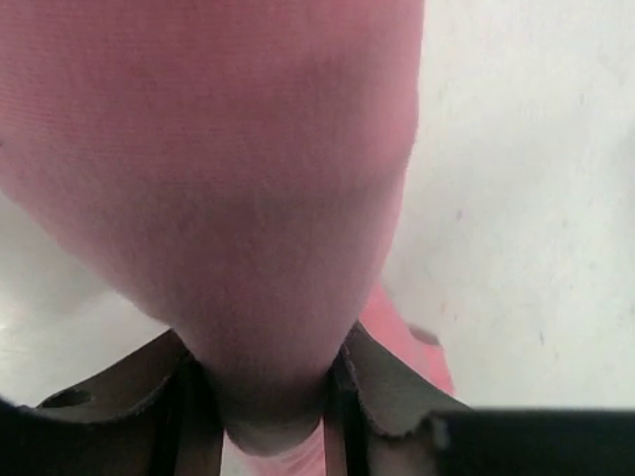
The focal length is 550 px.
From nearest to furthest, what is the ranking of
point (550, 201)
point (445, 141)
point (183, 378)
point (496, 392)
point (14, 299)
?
point (183, 378)
point (14, 299)
point (445, 141)
point (550, 201)
point (496, 392)

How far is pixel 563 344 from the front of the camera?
29.3 cm

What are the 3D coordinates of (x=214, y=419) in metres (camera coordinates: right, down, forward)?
(-0.020, 0.036, 0.107)

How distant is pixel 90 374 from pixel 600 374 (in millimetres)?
290

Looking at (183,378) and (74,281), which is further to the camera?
(74,281)

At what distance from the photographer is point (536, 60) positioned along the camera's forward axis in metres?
0.207

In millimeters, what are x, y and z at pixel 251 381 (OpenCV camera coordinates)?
(-12, 26, 98)

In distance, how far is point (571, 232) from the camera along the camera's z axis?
25.9 centimetres

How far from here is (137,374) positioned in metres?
0.085

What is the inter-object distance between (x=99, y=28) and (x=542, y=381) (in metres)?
0.297

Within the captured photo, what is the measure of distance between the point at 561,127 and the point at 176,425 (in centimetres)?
20.7

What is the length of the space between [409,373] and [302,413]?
0.033 m

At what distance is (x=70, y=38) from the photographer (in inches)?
2.33

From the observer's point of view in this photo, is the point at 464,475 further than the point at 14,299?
No

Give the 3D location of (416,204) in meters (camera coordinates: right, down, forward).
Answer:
(0.037, -0.012, 0.205)

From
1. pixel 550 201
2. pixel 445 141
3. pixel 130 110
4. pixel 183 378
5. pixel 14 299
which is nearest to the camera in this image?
pixel 130 110

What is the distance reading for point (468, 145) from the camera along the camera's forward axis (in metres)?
0.207

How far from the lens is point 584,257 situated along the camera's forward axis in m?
0.272

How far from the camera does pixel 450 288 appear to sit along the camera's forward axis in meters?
0.232

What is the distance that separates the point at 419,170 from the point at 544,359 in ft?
0.495

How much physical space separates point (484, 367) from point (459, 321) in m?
0.039

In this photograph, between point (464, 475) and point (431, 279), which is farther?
point (431, 279)

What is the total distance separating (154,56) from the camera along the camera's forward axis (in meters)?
0.061
